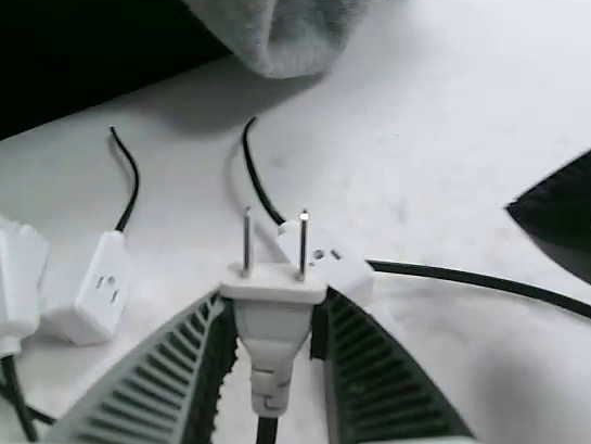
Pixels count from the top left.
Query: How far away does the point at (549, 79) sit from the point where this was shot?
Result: 322 mm.
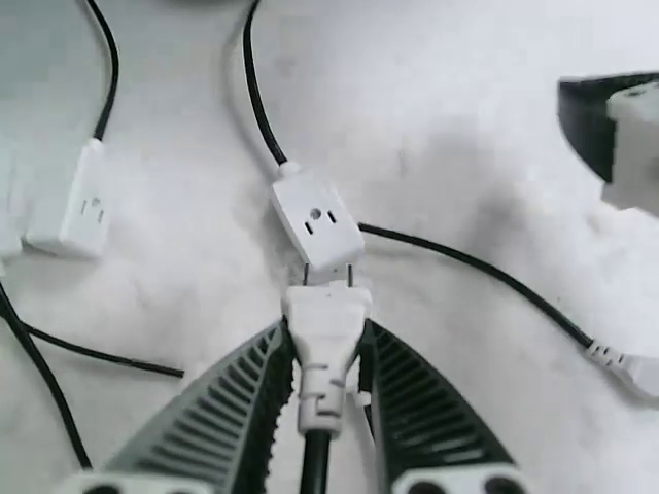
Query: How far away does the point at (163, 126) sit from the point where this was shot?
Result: 235 mm.
